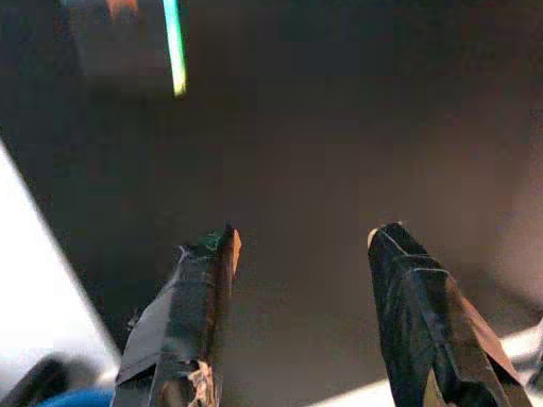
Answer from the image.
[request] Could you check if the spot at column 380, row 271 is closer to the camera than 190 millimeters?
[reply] Yes.
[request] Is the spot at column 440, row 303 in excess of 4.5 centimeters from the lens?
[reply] Yes.
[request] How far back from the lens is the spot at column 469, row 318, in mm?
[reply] 72 millimeters.
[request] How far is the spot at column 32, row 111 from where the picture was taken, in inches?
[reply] 13.7 inches.
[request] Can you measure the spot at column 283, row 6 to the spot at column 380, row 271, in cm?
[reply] 30.1 centimeters.
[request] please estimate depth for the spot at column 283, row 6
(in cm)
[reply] 34.2 centimeters.
